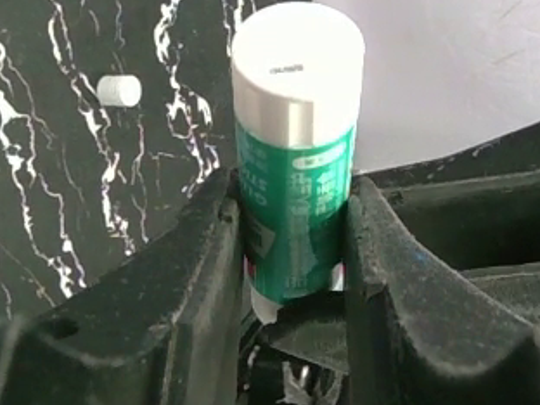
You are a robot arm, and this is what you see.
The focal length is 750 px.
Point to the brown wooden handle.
I don't see a brown wooden handle.
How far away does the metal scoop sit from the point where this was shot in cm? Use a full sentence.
I don't see the metal scoop anywhere in the frame.
